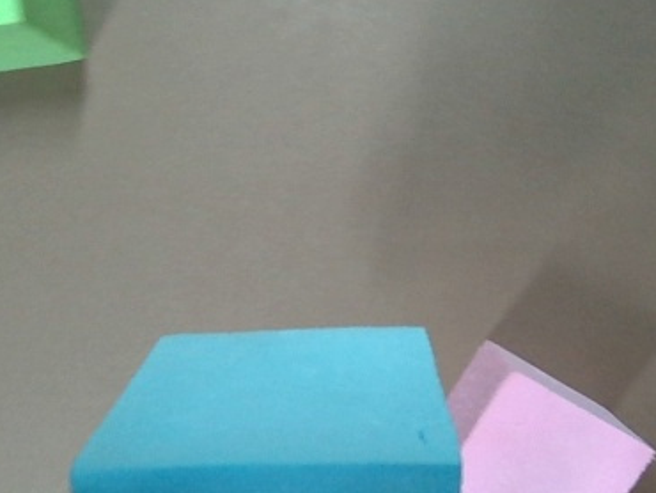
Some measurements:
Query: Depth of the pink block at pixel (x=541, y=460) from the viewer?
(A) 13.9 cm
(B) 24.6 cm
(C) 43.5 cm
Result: B
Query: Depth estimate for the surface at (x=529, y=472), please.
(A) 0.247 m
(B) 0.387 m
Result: A
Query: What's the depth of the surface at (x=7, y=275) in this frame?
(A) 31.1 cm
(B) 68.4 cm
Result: A
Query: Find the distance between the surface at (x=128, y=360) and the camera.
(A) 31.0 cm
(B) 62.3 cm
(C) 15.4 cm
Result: A
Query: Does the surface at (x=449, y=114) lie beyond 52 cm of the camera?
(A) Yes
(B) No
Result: B
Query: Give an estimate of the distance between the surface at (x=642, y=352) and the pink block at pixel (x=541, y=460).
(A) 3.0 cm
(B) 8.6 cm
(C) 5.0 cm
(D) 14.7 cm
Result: B
